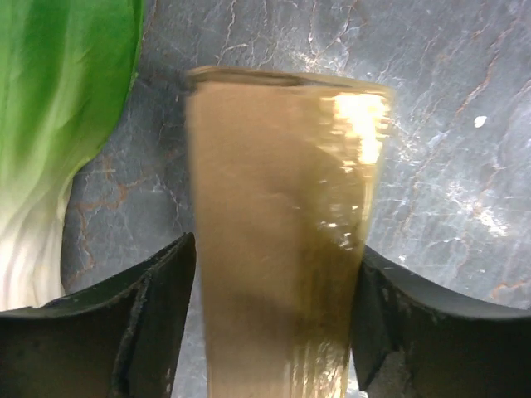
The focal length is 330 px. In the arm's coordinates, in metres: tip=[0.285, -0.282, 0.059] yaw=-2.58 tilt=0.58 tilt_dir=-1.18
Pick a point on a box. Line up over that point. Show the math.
Box: pixel (282, 208)
Spot straight below the gripper: (265, 242)
Offset right in the picture ≈ 0.001 m
Offset up in the picture ≈ 0.029 m
Picture right, in the arm's axes = (cos(yaw), sin(yaw)) = (cos(-2.58), sin(-2.58)) = (-0.846, -0.533)
Picture up, in the arm's axes = (-sin(yaw), cos(yaw)) = (0.533, -0.846)
Move = offset right × picture right + offset up × picture up = 0.001 × (-0.846, -0.533) + 0.029 × (0.533, -0.846) = (0.015, -0.025) m
Target = tip + move = (0.285, -0.282) + (0.015, -0.025) = (0.300, -0.307) m
Distance to move = √(0.015² + (-0.025)²) = 0.029 m
Lined up already (within 0.02 m)? 0.029 ≥ 0.02, so no
